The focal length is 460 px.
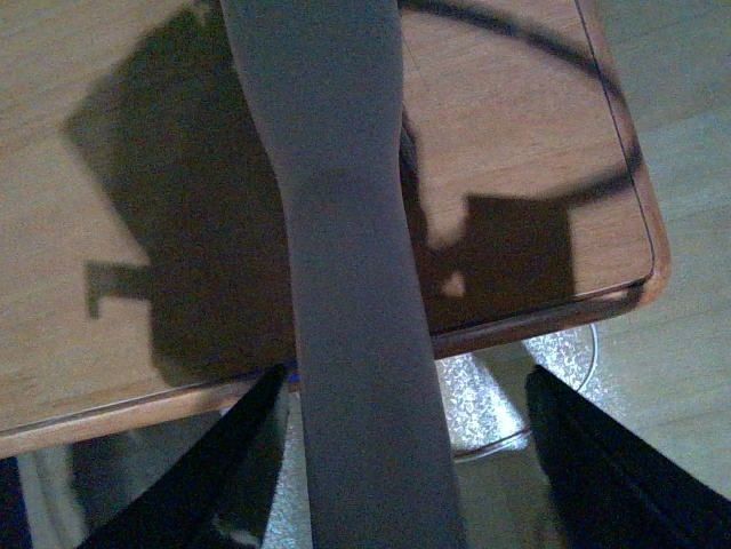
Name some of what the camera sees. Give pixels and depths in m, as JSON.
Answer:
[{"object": "shiny lined bin", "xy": [503, 390], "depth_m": 0.622}, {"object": "long pale grey handle", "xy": [344, 287], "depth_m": 0.078}]

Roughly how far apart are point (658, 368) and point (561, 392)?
62.2cm

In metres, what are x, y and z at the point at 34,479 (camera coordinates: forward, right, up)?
(0.710, -0.519, -0.314)

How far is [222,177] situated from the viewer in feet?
0.51

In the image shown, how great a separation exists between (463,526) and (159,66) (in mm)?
170

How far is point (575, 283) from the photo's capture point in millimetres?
135

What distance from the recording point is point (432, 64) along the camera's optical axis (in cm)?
14.4

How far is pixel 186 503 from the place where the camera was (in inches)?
2.46

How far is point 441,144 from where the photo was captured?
14.3 cm

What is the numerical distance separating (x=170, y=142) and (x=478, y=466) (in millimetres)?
600

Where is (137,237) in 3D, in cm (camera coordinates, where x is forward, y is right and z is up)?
(15.7, -7.9, 1.5)

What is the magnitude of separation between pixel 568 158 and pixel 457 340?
64 mm

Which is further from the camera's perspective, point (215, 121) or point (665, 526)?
point (215, 121)

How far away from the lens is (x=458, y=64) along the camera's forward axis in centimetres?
14.3

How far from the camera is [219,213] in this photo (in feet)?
0.51

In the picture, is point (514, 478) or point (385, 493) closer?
point (385, 493)

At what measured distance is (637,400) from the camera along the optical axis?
595mm

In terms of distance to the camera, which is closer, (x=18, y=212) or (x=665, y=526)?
(x=665, y=526)
